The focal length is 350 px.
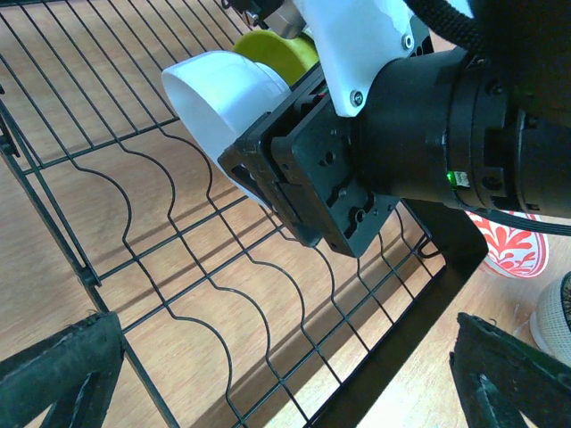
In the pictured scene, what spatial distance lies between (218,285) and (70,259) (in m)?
0.10

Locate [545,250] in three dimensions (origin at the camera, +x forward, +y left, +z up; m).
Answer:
(0.362, -0.275, -0.041)

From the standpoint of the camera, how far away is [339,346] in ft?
0.96

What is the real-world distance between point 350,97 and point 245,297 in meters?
0.20

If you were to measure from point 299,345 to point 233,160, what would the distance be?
0.593ft

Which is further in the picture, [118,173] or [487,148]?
[118,173]

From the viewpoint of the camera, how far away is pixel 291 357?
0.27 meters

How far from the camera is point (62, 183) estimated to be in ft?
0.86

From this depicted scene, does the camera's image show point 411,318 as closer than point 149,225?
No

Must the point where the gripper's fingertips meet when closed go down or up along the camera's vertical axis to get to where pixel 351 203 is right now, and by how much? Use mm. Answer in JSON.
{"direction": "up", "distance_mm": 37}

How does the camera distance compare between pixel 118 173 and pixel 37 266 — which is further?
pixel 118 173

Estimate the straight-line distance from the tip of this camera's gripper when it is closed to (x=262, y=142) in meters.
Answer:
0.07

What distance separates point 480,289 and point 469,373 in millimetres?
345

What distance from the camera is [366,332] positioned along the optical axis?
0.31 meters

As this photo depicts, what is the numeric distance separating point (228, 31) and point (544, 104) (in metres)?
0.38

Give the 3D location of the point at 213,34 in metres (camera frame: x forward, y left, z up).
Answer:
(0.383, 0.076, 0.195)

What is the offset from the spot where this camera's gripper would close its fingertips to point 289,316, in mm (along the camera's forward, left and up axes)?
(191, -5, -53)

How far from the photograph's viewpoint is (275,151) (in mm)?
124

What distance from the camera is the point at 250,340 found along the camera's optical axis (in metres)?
0.27

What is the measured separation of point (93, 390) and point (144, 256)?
0.19 metres

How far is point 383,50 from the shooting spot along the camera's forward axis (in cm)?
12.2

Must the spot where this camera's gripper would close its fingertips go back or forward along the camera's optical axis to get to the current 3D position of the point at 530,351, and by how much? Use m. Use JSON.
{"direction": "back", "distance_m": 0.025}

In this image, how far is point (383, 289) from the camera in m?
0.33

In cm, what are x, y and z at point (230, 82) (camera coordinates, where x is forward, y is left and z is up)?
(19.3, 2.9, 7.1)

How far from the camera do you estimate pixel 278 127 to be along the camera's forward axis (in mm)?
132

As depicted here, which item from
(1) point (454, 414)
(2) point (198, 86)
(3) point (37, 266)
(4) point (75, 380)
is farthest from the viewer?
(1) point (454, 414)

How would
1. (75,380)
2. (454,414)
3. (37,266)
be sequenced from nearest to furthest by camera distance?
(75,380) → (37,266) → (454,414)
